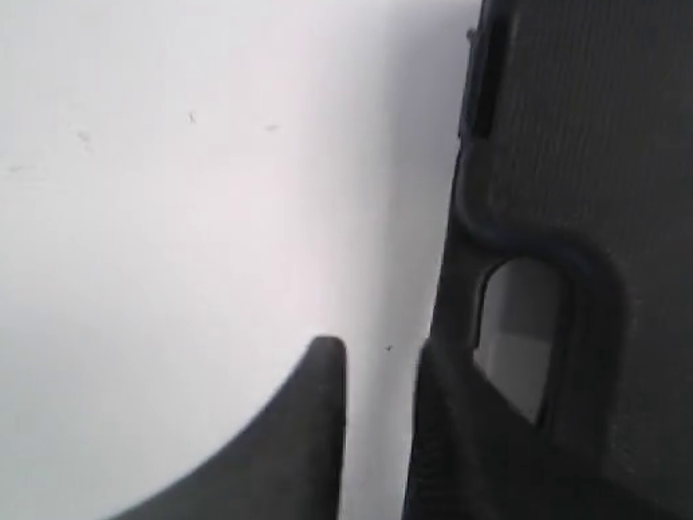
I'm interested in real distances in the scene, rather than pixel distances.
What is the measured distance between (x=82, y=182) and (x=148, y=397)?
85 millimetres

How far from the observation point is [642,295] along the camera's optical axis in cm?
17.0

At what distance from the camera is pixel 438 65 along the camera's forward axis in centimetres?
22.9

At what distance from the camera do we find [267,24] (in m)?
0.239

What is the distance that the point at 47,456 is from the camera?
267 mm

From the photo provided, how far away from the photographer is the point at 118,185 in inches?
10.00

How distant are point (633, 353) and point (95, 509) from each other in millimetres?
208

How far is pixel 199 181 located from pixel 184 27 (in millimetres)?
57

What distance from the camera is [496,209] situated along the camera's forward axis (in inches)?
6.93

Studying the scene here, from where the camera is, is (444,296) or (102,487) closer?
(444,296)

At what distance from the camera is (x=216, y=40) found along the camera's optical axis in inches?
9.54

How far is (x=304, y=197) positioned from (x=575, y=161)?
0.341 feet

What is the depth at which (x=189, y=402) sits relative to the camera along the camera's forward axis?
0.256m

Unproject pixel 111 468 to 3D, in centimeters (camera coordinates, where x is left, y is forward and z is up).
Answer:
(8.9, 26.3, -8.0)

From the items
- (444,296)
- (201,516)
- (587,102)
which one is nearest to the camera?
(201,516)

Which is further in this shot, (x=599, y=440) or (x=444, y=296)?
(x=444, y=296)

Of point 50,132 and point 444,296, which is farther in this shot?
point 50,132

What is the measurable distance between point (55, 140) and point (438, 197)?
0.147 m

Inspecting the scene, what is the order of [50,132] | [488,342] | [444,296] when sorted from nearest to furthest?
[444,296]
[488,342]
[50,132]

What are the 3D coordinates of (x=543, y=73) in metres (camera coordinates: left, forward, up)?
(-0.052, 0.170, 0.049)

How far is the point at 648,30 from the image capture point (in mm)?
165

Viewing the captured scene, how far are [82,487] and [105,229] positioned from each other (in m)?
0.100

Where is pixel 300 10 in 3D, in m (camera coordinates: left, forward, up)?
(0.016, 0.236, 0.090)
